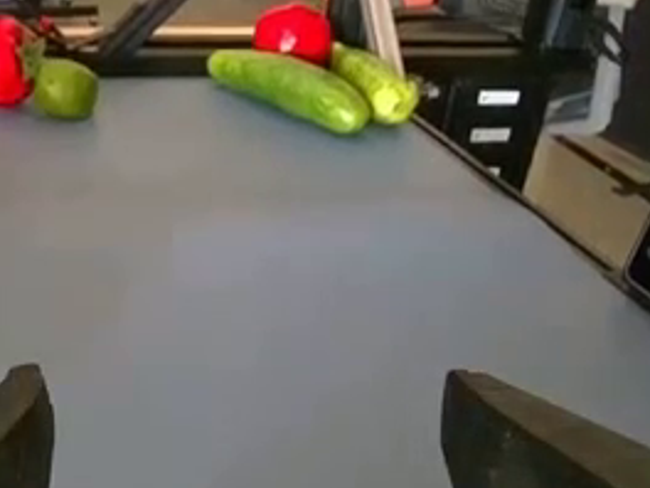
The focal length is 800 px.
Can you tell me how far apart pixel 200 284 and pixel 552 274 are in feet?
0.662

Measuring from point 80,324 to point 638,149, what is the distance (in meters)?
3.257

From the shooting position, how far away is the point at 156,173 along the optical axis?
0.527 m

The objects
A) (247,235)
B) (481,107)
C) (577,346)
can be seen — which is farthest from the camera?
(481,107)

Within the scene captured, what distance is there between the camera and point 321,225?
0.494m

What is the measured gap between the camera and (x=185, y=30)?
2.563ft

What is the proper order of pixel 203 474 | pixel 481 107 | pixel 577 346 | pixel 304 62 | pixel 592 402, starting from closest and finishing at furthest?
pixel 203 474, pixel 592 402, pixel 577 346, pixel 304 62, pixel 481 107

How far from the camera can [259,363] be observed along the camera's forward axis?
36.2 cm

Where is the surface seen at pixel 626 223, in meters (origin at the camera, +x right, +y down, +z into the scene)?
(1.006, -0.069, 2.949)

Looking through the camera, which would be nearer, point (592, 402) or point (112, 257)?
point (592, 402)

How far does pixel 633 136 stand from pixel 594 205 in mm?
449

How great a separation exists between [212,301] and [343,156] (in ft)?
0.753

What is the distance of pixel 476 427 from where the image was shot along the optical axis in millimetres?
99

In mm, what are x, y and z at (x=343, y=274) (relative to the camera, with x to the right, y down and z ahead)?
(8, 17, 445)

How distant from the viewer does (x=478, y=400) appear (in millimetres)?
99

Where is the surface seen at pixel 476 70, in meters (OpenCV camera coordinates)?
(0.152, -0.180, 0.874)

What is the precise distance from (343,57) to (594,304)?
1.120 ft

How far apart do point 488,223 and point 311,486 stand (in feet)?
0.892

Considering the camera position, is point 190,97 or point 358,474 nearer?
point 358,474

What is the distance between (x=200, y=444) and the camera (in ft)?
1.018

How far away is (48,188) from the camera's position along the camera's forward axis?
48.5 centimetres

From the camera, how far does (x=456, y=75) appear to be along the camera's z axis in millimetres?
870
